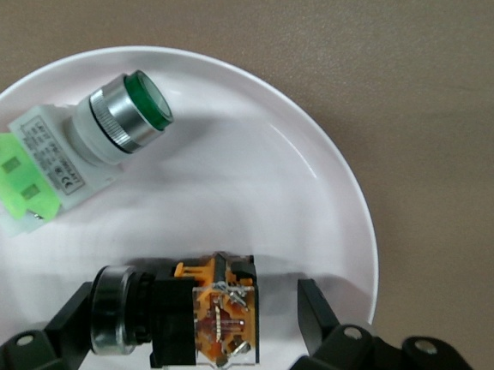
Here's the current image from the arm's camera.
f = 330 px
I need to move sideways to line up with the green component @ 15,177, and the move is 6.5 centimetres left.
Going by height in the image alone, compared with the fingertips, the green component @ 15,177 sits higher.
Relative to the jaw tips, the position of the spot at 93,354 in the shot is lower.
